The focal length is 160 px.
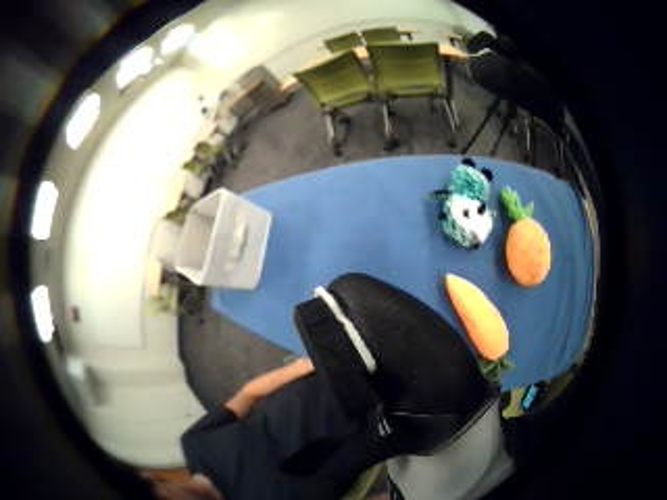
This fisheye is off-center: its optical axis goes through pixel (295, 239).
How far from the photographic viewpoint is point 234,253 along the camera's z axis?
0.366 m

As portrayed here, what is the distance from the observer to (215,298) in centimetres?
53.6

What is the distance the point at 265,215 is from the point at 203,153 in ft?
8.610

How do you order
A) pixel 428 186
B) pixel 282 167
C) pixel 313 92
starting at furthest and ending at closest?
pixel 282 167 → pixel 313 92 → pixel 428 186

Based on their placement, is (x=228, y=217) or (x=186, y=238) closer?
(x=228, y=217)

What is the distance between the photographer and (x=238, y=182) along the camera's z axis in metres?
2.205

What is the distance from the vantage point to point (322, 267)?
0.339 metres

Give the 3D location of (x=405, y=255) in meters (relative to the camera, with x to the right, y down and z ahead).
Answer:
(0.193, 0.028, 0.253)

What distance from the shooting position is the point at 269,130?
7.255 feet

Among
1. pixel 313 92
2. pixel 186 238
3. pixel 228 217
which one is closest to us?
pixel 228 217

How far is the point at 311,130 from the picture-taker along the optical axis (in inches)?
65.21

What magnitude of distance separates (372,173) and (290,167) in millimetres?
1476

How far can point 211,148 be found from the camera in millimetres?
2191

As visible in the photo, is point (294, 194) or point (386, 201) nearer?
point (386, 201)

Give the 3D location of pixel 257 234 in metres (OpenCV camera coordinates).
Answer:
(-0.104, -0.014, 0.424)

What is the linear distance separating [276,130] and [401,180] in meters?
2.415

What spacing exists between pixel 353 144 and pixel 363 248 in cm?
135.8

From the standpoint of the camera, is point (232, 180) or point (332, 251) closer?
point (332, 251)

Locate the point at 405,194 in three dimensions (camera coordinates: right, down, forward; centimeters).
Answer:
(21.4, -8.8, 27.3)

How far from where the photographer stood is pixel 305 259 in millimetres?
367

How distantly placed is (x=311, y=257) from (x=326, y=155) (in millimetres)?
1373

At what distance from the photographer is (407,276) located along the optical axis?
243 mm

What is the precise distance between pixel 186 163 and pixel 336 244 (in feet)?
9.765
